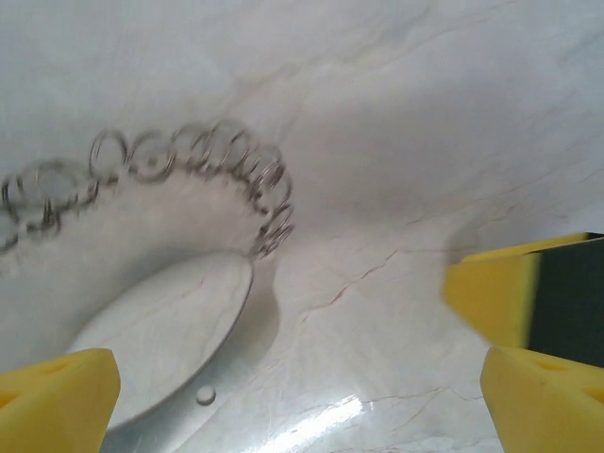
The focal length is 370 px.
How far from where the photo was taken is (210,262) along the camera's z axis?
0.597ft

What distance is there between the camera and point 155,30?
0.187 m

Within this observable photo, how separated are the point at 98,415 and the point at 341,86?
198mm

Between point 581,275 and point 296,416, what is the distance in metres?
0.142

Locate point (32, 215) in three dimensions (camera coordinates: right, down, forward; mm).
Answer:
(-115, -5, 160)

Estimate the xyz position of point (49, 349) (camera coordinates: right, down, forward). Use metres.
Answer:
(-0.105, 0.052, 0.156)

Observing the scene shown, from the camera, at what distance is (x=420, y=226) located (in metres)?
0.224

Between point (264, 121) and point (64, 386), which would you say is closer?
point (64, 386)

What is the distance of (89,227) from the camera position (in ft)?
0.546

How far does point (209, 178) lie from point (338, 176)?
0.236 ft

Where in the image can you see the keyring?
(179, 330)

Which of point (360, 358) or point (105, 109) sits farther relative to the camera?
point (360, 358)

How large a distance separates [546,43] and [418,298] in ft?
0.750

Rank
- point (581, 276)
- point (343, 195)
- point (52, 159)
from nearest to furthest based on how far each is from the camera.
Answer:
1. point (581, 276)
2. point (52, 159)
3. point (343, 195)

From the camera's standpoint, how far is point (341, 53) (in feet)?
0.726

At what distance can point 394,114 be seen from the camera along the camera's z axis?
228 millimetres

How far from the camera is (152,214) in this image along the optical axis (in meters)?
0.176

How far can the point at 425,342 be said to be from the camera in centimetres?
21.6
